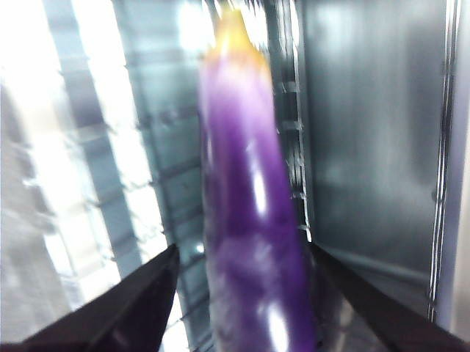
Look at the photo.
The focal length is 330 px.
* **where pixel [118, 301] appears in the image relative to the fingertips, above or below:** below
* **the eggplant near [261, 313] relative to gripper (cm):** 0.6 right / 1.4 down / 1.5 back
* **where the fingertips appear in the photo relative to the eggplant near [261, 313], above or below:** above
